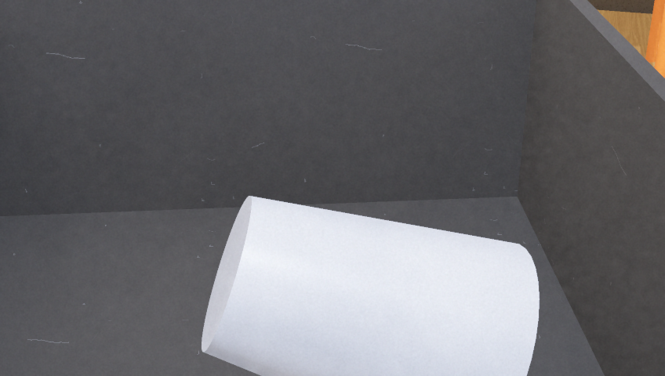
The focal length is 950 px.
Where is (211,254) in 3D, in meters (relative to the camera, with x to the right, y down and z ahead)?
(-0.079, 0.044, 0.622)

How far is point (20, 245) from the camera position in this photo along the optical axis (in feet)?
2.080

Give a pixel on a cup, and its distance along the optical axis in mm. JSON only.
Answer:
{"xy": [368, 298], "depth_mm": 335}

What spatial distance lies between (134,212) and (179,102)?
91mm

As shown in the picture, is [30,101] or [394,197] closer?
[30,101]

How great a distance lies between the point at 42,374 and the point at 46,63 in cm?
20.9

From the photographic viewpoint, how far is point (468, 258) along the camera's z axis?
1.160 ft

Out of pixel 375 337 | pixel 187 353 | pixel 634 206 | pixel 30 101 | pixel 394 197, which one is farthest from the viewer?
pixel 394 197

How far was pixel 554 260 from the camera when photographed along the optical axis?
1.965ft

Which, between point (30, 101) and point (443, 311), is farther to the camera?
point (30, 101)

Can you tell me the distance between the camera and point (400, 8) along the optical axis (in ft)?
2.019

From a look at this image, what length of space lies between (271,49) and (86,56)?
12.0 cm

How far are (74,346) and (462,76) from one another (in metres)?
0.303

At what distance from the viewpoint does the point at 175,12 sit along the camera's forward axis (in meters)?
0.607

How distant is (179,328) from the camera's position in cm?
55.3

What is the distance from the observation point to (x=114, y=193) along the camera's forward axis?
2.184ft

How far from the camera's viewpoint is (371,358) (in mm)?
336

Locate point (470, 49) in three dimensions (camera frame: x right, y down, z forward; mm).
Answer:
(91, -92, 632)
